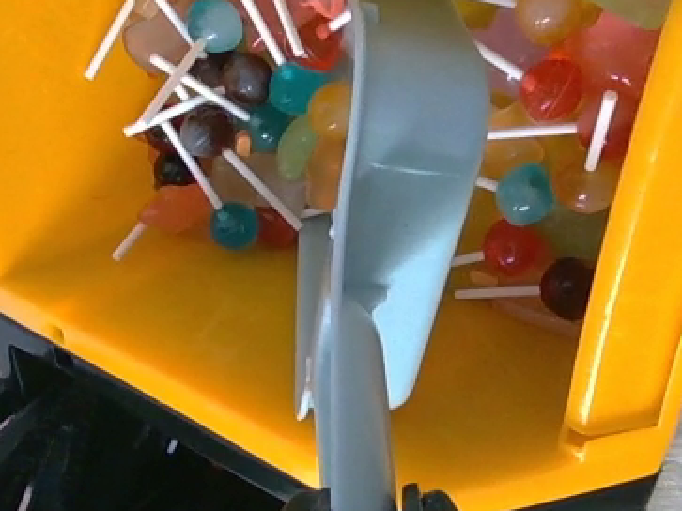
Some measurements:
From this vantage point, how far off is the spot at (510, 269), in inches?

Around 7.3 in.

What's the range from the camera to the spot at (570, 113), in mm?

It's roughly 163 mm from the lens.

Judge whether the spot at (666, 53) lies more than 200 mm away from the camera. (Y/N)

N

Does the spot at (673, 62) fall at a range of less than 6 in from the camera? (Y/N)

Y

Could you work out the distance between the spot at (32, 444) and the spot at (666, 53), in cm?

20.5 cm

